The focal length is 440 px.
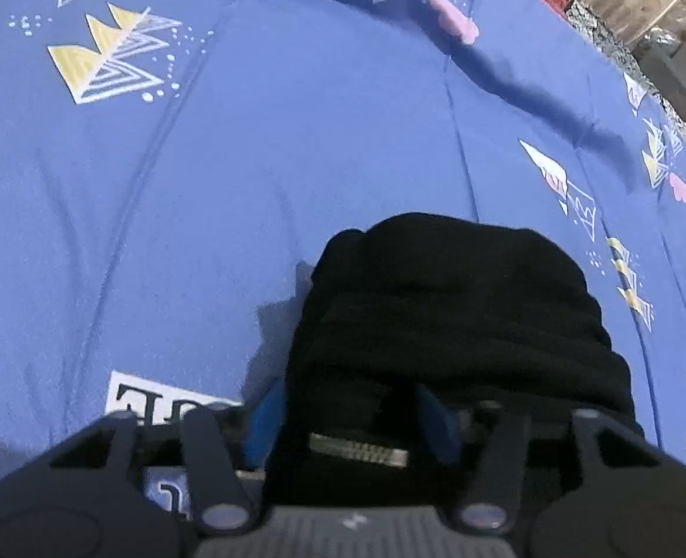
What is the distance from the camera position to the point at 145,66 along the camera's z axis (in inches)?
9.95

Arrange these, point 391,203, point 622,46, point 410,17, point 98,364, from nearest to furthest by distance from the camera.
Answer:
point 98,364 < point 391,203 < point 410,17 < point 622,46

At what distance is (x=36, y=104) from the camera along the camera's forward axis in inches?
7.74

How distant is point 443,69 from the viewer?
1.584ft

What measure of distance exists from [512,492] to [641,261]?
61.9cm

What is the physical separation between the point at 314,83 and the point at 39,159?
227 millimetres

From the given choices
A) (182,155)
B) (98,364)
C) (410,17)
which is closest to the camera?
(98,364)

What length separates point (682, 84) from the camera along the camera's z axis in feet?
3.009

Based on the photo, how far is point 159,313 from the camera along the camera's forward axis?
191mm

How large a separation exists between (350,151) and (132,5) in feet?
0.739

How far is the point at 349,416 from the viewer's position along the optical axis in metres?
0.144

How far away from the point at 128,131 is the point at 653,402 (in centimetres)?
52.7

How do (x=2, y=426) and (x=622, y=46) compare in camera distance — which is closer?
(x=2, y=426)

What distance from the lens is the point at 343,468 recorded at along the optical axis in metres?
0.138

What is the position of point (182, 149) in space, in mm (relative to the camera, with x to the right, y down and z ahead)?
(-95, -76, 239)

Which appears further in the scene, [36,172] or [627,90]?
[627,90]

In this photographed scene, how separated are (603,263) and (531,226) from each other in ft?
0.442

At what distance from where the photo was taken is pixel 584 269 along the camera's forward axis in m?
0.418

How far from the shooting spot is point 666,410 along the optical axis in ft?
1.224

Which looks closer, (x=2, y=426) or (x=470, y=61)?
(x=2, y=426)

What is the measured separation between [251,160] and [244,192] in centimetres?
2.9

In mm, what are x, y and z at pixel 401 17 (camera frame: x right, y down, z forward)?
(68, -314, 456)

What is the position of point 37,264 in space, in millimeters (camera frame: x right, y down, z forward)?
(-141, -7, 166)
